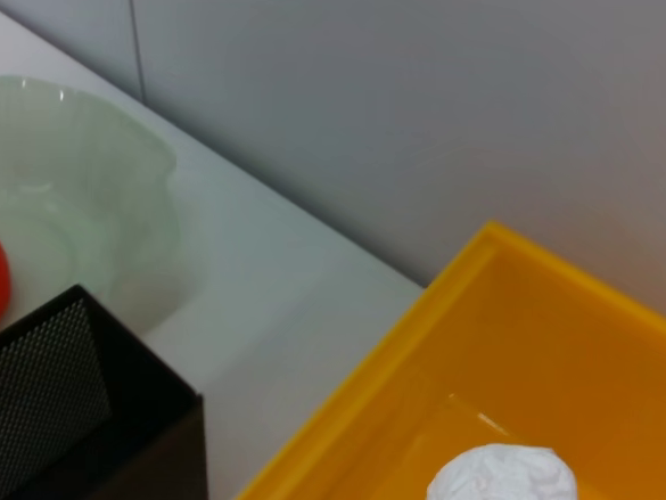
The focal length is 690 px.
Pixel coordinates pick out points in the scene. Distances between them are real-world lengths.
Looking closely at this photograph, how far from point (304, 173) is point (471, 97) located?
0.475 feet

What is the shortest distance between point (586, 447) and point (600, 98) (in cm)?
16.2

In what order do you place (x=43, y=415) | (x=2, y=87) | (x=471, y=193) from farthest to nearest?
(x=2, y=87)
(x=471, y=193)
(x=43, y=415)

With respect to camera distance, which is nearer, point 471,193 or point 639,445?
point 639,445

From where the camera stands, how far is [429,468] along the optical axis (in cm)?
34.0

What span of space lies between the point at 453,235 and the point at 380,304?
59 millimetres

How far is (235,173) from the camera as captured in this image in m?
0.47

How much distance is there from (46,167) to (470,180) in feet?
0.86

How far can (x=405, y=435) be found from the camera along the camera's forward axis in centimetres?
32.5

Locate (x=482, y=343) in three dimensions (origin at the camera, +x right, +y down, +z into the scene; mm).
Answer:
(72, 45, 335)

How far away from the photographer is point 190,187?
0.46 metres

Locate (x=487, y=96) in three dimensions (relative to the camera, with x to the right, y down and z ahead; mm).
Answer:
(74, -74, 332)

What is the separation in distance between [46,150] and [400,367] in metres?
0.29

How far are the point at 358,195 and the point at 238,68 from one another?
0.11 m

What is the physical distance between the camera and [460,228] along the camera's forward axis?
39.1cm

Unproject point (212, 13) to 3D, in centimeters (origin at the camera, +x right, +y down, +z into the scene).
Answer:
(-7.3, -14.4, 42.3)

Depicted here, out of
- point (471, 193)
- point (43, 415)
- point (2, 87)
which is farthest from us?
point (2, 87)

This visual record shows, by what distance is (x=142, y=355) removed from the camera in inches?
9.75

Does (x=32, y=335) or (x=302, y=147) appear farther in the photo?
(x=302, y=147)

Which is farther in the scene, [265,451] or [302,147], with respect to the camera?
[302,147]

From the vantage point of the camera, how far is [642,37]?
275mm

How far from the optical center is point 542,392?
1.082ft

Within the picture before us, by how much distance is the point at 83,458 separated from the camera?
31.7 cm
